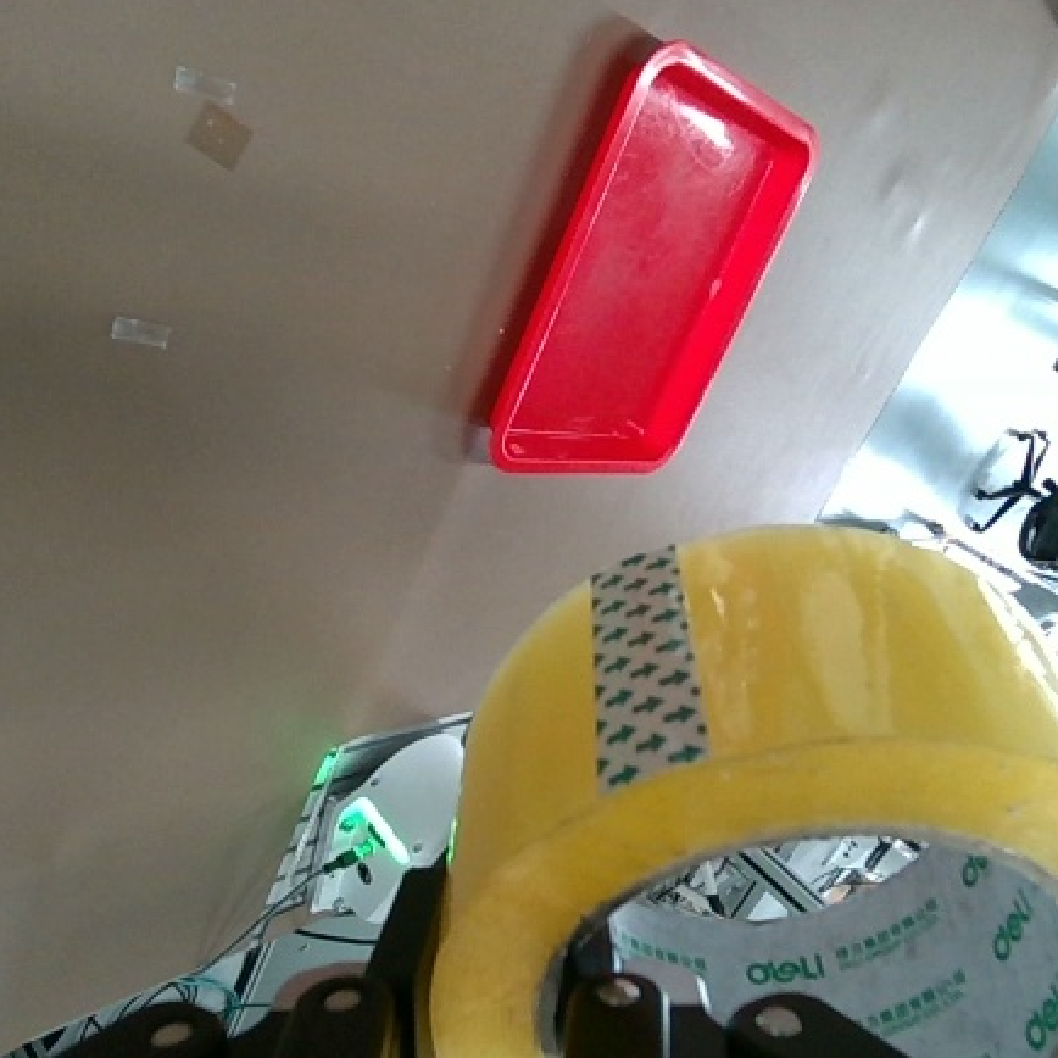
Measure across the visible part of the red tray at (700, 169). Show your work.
Actual size ≈ 34.7 cm
Edge pixels: (552, 471), (742, 81)
Apparent size = √((742 − 552)² + (471 − 81)²) = 434 px
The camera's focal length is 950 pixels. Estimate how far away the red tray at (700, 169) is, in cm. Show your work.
Distance = focal length × actual size / apparent size = 950 × 34.7 / 434 = 76.0 cm
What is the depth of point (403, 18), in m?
0.526
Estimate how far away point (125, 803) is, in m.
0.724
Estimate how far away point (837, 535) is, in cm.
14.4
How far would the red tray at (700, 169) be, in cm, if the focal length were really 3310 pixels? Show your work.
Distance = focal length × actual size / apparent size = 3310 × 34.7 / 434 = 264.6 cm
